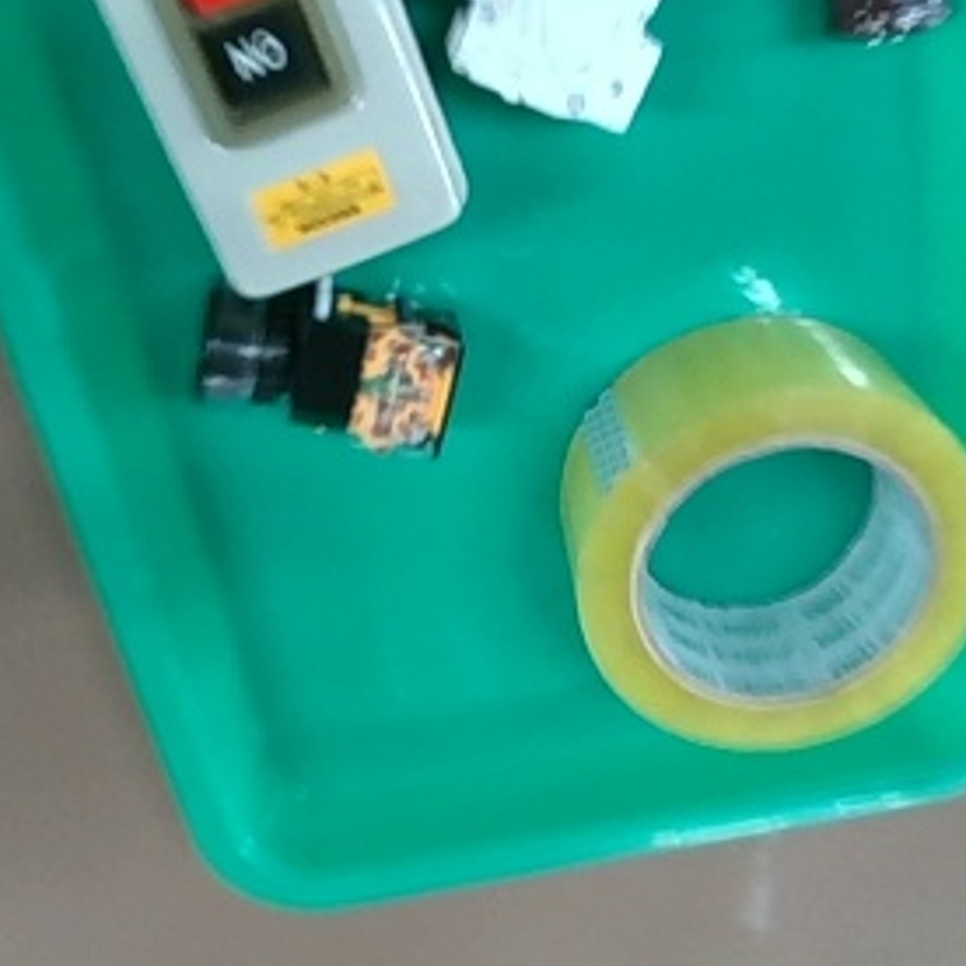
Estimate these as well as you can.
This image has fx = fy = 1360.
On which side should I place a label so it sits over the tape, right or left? Right.
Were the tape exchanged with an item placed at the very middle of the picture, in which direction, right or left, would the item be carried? Right.
